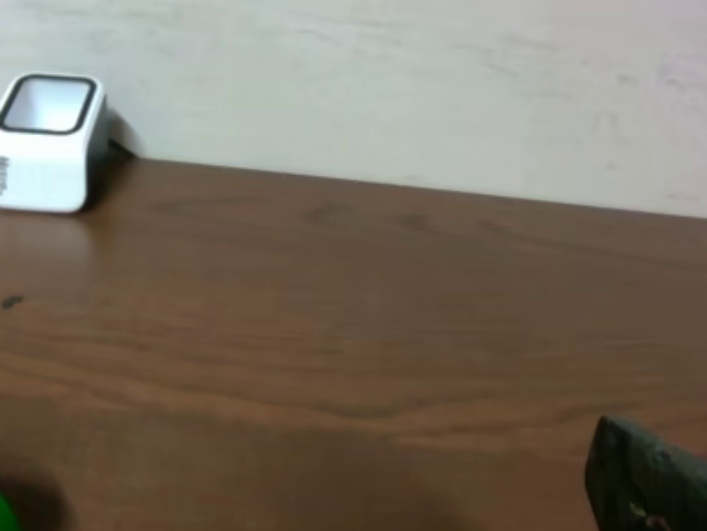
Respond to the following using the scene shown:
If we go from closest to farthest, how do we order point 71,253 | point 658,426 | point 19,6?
point 658,426, point 71,253, point 19,6

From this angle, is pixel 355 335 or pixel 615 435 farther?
pixel 355 335

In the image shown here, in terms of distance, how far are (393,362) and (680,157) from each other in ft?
1.37

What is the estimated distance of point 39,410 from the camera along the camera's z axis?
0.979 ft

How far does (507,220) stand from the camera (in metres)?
0.59

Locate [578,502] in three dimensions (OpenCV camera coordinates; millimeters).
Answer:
(111, 118, 310)

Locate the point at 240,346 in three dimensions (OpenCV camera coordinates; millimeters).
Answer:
(-72, 51, 369)

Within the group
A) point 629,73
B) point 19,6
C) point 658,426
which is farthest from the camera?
point 629,73

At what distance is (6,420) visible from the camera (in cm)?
28.9

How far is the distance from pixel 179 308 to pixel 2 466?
5.97 inches

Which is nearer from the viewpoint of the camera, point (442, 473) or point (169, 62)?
point (442, 473)

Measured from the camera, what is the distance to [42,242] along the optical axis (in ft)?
1.42

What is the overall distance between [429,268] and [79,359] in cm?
27.6

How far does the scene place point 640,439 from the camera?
0.09 meters

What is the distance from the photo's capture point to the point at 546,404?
0.37 m

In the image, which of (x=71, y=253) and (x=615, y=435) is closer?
(x=615, y=435)

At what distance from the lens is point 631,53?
566 mm

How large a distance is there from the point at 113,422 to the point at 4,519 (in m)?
0.09

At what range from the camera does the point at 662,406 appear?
1.266ft

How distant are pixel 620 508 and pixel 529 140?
55.5cm

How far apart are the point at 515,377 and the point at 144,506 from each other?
9.33 inches

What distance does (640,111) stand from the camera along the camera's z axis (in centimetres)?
59.6

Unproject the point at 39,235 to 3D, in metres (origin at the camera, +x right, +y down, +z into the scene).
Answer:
(-0.251, -0.024, 0.443)
